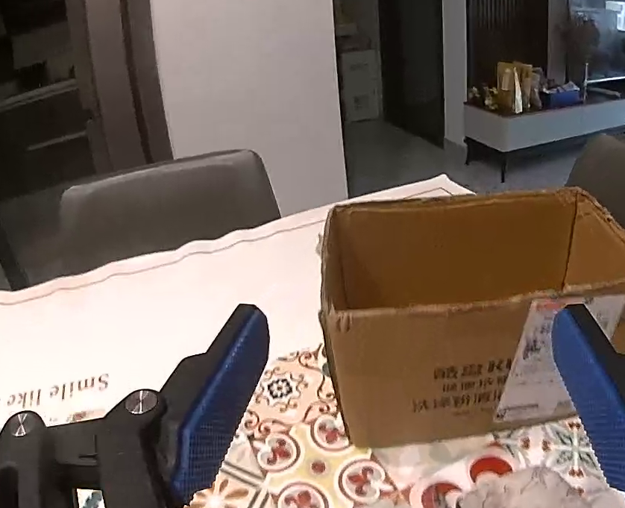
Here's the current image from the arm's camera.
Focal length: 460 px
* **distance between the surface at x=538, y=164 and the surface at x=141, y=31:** 90 in
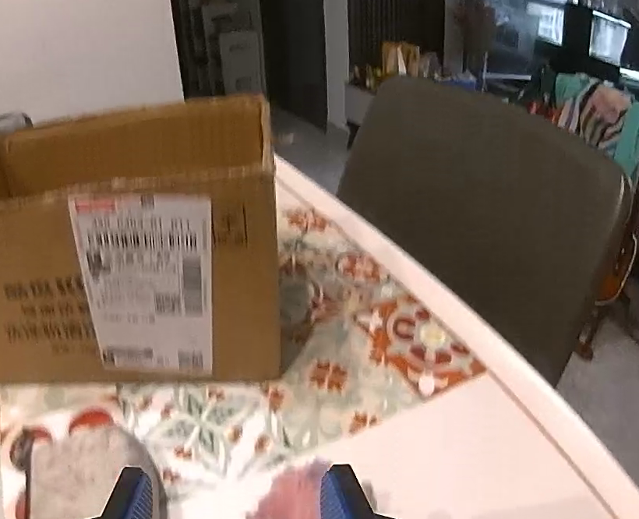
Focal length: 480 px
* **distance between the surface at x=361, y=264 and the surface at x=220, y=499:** 10 in
